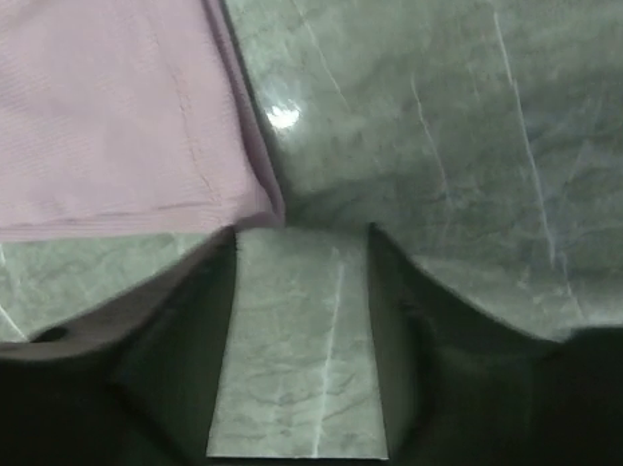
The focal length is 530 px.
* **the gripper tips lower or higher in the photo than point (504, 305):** higher
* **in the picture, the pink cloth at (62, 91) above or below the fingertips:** above
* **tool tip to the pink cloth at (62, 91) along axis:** 4 centimetres
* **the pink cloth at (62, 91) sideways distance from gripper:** left 7 centimetres
